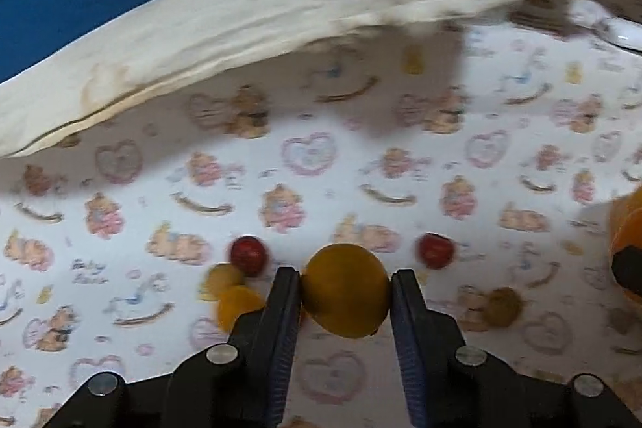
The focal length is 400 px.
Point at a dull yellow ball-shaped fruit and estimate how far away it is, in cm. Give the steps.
Pixel: (344, 280)
Edge pixels: (345, 243), (345, 337)
Apparent size = 337 - 243 = 94 px
Real size ≈ 2.8 cm
Depth = focal length · real size / apparent size = 400 · 2.8 / 94 = 11.9 cm
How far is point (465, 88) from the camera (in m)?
0.253
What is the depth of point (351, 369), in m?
0.193
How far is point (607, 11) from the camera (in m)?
0.344
